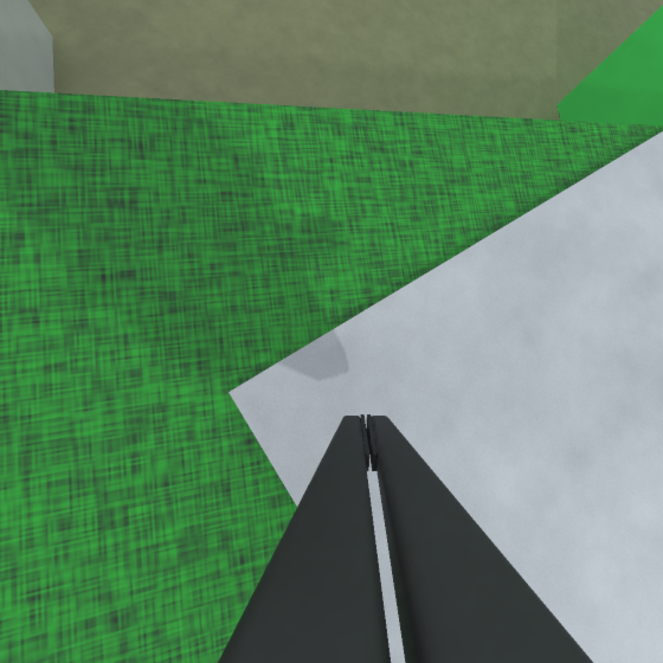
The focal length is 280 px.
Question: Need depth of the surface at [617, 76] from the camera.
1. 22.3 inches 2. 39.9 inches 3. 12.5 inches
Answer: 2

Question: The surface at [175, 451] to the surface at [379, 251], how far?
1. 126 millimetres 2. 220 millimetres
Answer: 1

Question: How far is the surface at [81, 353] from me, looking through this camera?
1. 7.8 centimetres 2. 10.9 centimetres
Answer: 2

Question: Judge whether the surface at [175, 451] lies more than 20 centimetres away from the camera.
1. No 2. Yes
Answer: 1

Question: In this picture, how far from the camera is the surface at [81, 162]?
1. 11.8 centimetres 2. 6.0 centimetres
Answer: 1

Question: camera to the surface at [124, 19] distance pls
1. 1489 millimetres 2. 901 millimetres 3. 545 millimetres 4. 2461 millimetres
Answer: 2

